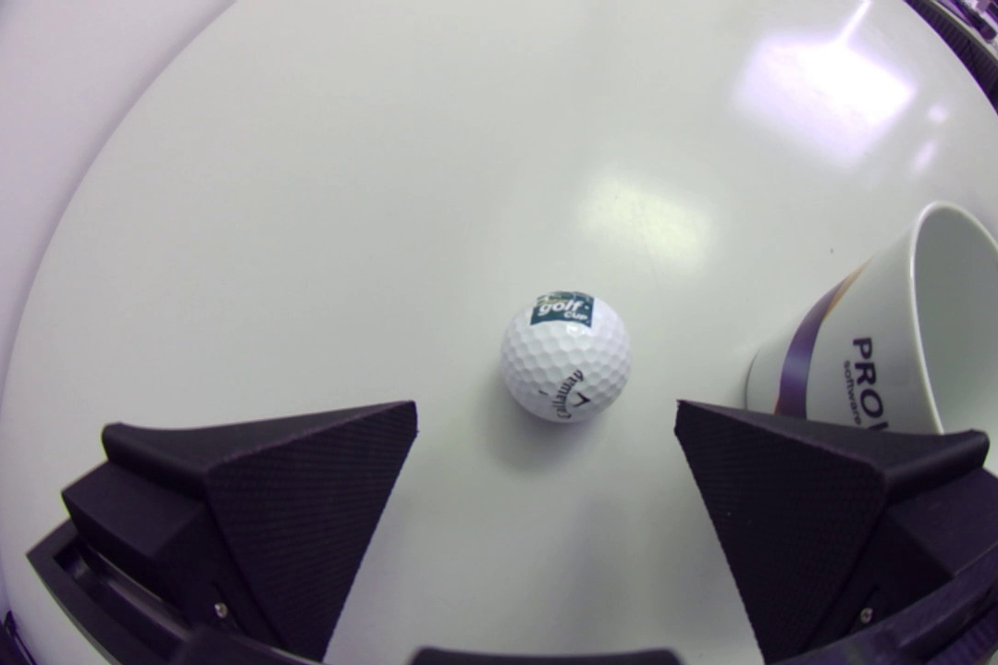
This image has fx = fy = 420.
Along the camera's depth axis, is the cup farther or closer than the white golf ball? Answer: closer
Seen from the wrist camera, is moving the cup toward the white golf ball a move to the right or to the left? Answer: left
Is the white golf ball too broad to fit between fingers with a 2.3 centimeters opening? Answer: yes
